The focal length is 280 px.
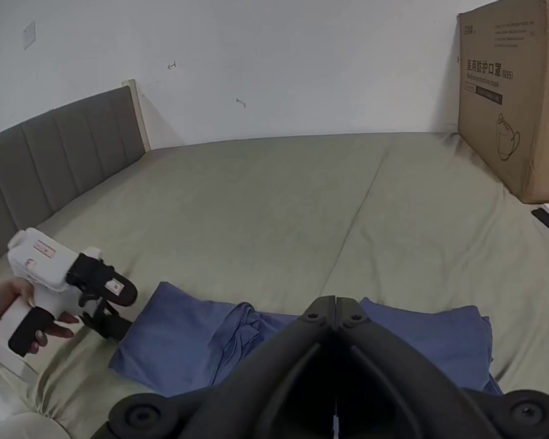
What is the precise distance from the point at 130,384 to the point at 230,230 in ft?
1.184

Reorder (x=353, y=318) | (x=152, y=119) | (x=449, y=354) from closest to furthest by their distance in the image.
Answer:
(x=353, y=318), (x=449, y=354), (x=152, y=119)

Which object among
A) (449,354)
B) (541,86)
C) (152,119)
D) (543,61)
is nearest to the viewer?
(449,354)

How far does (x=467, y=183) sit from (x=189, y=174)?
862 mm

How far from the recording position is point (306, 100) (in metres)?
1.075

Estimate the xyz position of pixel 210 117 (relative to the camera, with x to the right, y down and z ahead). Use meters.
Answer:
(-0.311, -0.464, 1.235)

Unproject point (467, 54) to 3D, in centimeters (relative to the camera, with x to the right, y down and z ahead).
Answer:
(66.4, -57.8, 69.7)

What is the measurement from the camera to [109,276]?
0.315 meters

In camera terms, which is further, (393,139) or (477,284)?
(393,139)

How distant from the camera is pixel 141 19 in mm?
1055

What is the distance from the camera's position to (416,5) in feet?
2.404

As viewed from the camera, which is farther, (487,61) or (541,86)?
(487,61)

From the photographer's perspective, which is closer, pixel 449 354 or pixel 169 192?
pixel 449 354

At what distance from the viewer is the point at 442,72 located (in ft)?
2.760

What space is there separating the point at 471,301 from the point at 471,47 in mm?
874

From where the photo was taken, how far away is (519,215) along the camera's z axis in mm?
429

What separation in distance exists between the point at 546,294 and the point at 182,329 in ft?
1.746

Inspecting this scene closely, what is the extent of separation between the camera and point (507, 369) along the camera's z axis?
8.64 inches

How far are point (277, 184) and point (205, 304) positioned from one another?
0.424 meters

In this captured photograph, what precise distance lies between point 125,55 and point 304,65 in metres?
0.958

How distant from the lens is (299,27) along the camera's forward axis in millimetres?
917

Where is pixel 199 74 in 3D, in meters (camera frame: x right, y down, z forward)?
(-0.366, -0.635, 1.139)

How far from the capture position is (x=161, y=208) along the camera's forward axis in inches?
29.18
